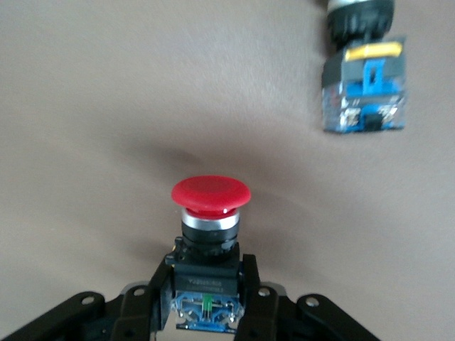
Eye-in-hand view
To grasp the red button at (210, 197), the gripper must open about 4 centimeters.
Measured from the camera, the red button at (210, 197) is 13 centimeters away.
